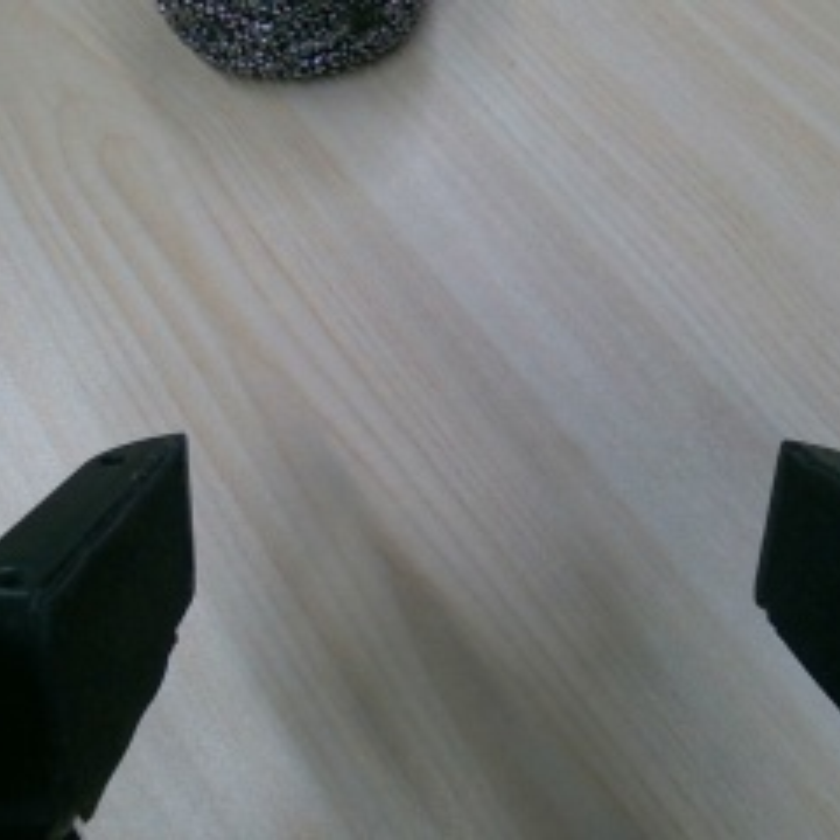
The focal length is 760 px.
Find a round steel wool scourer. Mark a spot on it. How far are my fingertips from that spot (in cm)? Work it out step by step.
Where the fingertips would meet: at (461, 463), depth: about 11.2 cm
Round steel wool scourer: at (264, 40), depth: about 14.4 cm
Ahead = object depth - fingertip depth = 14.4 - 11.2 = 3.2 cm
Right of the fingertips: about -3.5 cm
Down from the fingertips: about -7.8 cm
Distance = sqrt(ahead^2 + right^2 + down^2) = sqrt(3.2^2 + (-3.5)^2 + (-7.8)^2) = 9.1 cm
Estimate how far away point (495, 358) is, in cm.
14.3
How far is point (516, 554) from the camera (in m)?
0.134
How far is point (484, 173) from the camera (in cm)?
15.3
